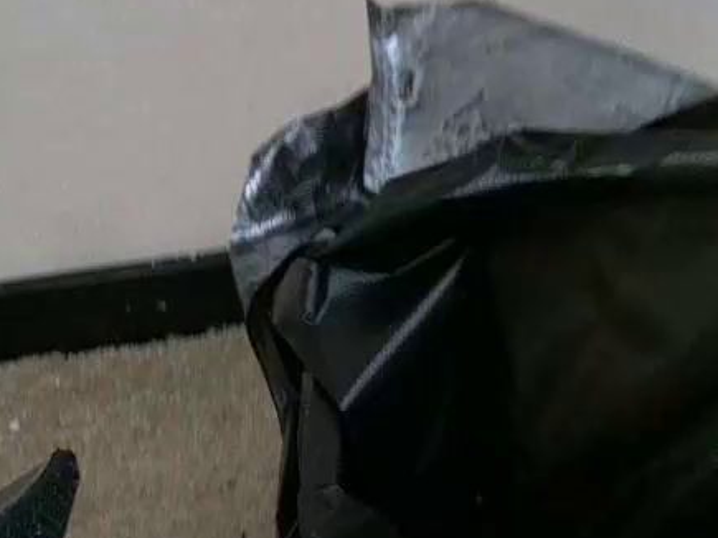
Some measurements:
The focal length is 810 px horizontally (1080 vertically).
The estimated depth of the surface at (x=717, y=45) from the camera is 61.9 cm.
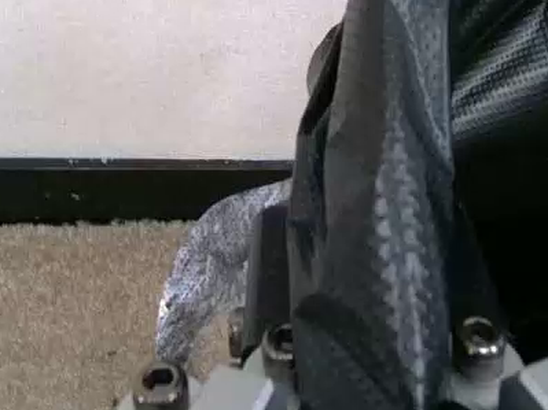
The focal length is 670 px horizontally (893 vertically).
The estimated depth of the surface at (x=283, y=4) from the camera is 55.5 cm.
